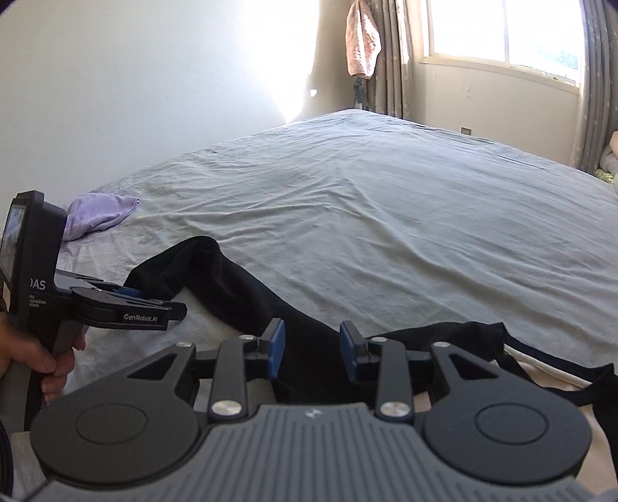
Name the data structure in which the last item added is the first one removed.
A stack
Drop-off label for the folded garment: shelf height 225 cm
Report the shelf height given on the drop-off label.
The shelf height on the label is 225 cm.
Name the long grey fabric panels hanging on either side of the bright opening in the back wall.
Curtains
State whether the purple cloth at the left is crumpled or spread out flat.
The purple cloth is crumpled.
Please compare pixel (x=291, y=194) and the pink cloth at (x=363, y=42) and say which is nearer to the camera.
pixel (x=291, y=194)
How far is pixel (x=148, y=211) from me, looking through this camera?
21.2 inches
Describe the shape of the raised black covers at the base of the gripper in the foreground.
The black covers are round, like discs.
